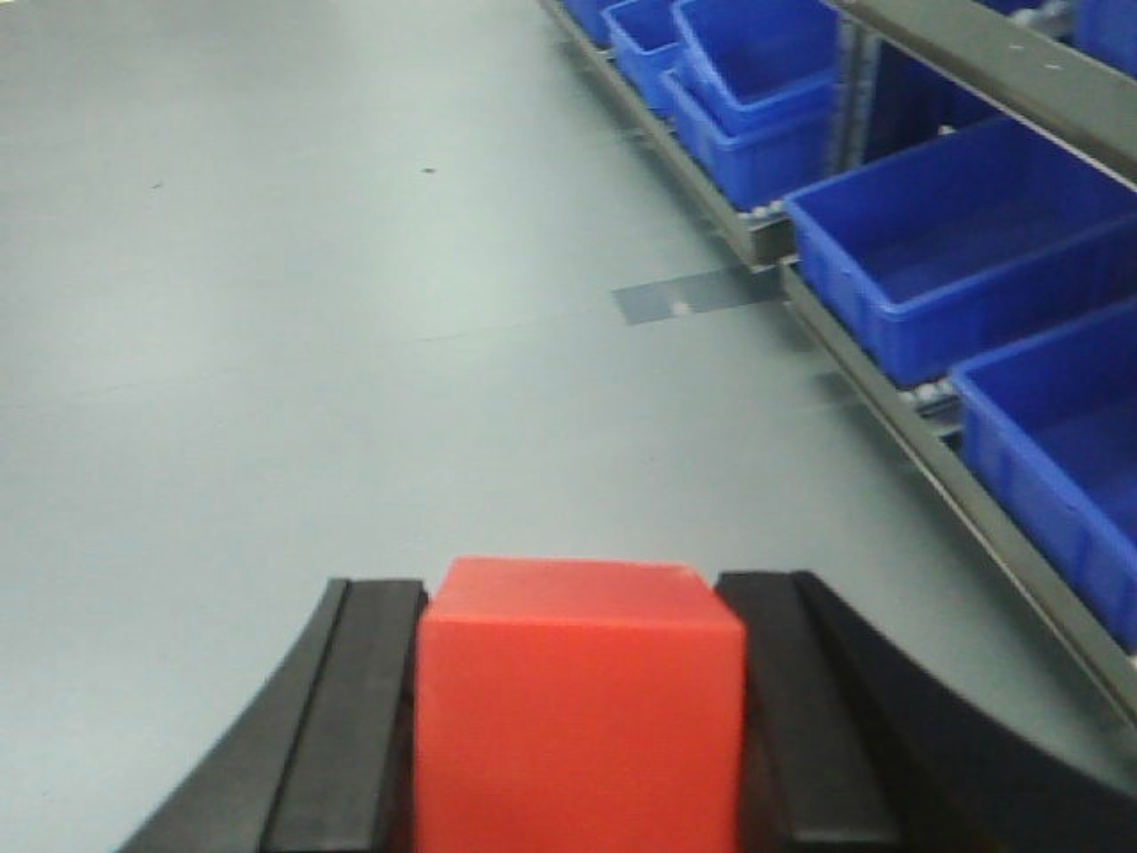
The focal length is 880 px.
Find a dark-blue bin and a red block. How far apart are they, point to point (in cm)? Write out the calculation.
Dark-blue bin: at (1049, 398), depth ≈ 118.4 cm
Red block: at (578, 701), depth ≈ 9.6 cm
Offset in the image plane ≈ 64.3 cm
Depth offset = 118.4 − 9.6 = 108.8 cm
Straight-line distance = √(offset in the image plane² + depth offset²) = √(64.3² + 108.8²) = 126.4 cm
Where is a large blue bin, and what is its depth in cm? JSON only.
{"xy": [755, 54], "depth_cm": 191.8}
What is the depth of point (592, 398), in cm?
155.5
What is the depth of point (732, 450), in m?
1.42
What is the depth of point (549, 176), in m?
2.25
